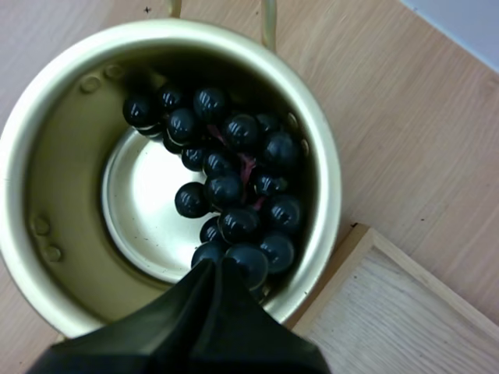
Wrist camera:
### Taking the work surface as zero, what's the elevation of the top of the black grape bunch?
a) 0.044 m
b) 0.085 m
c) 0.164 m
b

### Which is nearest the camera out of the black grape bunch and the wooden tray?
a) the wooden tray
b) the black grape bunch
b

